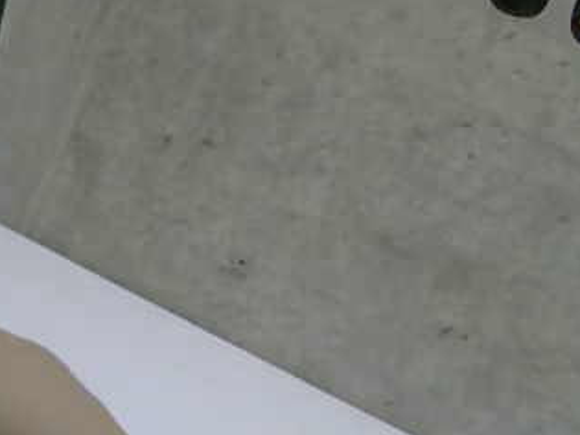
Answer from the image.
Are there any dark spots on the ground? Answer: Yes, a few small ones.
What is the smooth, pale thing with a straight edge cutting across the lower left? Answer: A white panel or tabletop.
Could you tell me how far apart the spot at pixel (155, 23) and the concrete floor at (545, 273) really are? Answer: Approximately 42.7 centimeters.
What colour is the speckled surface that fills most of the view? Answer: It is a dull grey.
Give me the range from the camera to the concrete floor at (545, 273). Answer: Approximately 65.7 centimeters.
